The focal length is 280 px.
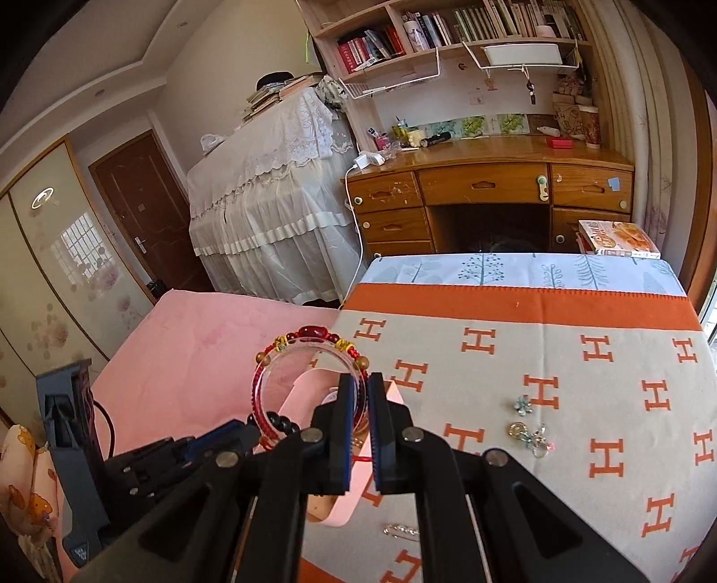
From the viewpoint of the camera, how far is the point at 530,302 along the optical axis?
357 mm

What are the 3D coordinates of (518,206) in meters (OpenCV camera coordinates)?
(0.617, -0.399, 0.881)

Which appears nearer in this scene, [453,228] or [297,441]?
[297,441]

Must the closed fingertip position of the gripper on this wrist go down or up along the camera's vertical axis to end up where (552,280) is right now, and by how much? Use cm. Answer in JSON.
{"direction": "up", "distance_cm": 8.3}

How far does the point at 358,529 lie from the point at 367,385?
0.220 metres

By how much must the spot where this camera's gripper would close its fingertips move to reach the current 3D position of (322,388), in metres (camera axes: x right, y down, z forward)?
(-0.051, 0.073, 0.236)

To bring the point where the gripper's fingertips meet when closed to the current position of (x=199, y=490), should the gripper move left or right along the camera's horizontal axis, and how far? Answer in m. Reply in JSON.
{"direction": "left", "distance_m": 0.044}

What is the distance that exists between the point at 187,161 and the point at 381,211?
2.486 m

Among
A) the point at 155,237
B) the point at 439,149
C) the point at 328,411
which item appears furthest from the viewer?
the point at 155,237

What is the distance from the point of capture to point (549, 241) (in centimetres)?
82.5

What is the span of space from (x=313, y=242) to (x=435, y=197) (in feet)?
2.091

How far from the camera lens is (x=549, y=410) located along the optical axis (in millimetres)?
237

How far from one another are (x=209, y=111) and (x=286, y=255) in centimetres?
164.2

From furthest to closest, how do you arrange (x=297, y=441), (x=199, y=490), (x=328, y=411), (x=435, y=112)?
(x=435, y=112)
(x=328, y=411)
(x=297, y=441)
(x=199, y=490)

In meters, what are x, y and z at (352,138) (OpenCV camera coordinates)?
(-0.036, -0.858, 1.189)

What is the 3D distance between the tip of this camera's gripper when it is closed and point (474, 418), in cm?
21.1

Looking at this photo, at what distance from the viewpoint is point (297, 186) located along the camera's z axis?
113.7 centimetres

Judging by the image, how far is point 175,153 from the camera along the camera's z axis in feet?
7.141

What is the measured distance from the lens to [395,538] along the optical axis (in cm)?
20.0

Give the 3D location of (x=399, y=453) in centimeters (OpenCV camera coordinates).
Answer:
(1.2, 4.5, 7.6)

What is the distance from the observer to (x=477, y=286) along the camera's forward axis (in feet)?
1.393

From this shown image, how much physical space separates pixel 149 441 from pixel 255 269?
1246mm

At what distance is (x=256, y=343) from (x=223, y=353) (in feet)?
0.459

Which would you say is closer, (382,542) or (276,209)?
(382,542)

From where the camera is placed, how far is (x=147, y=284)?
229.2 cm

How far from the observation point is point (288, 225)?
1.292 meters

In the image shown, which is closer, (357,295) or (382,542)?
(382,542)
